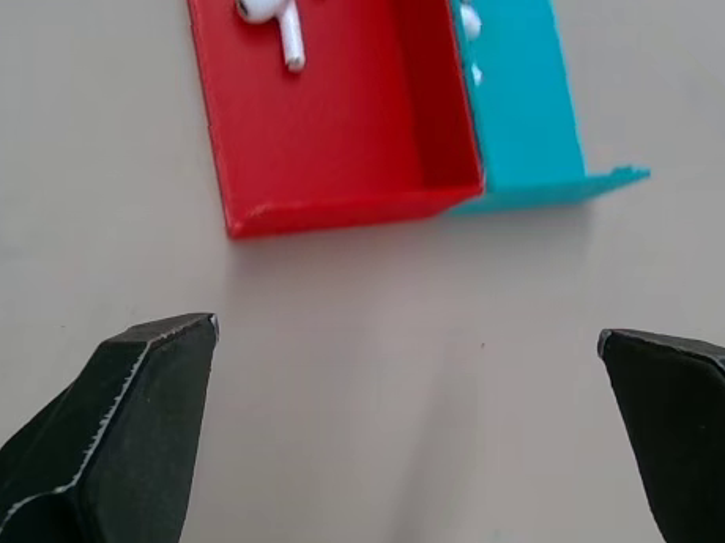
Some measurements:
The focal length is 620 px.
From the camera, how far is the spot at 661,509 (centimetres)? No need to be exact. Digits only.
9
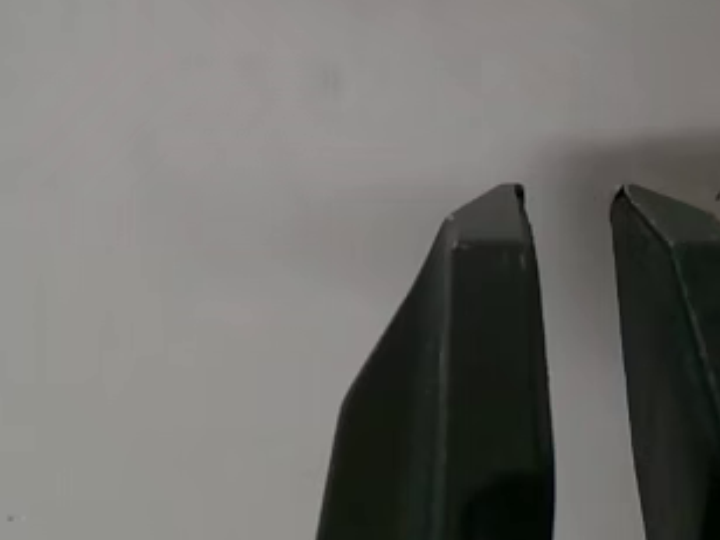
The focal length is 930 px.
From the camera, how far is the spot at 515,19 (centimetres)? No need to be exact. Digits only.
11
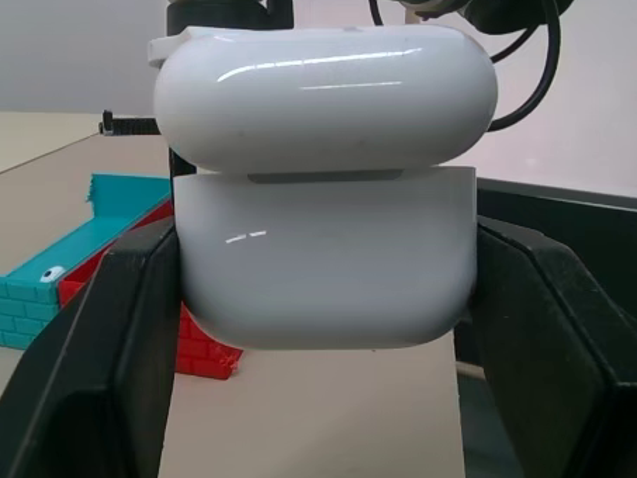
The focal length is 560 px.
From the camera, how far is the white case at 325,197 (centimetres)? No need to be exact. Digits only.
9
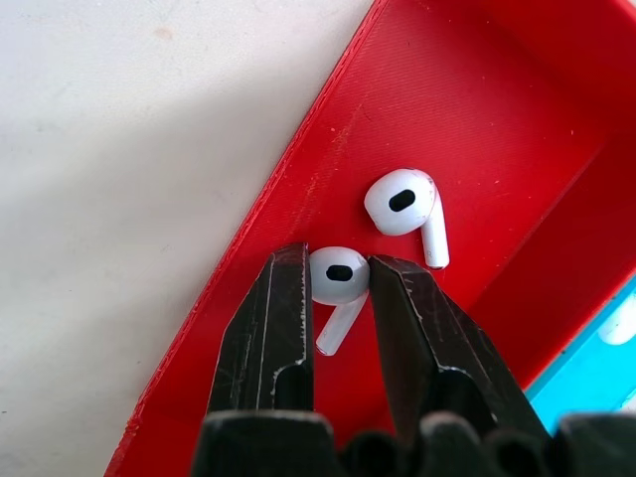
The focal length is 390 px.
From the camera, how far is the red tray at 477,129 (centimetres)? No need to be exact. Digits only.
10
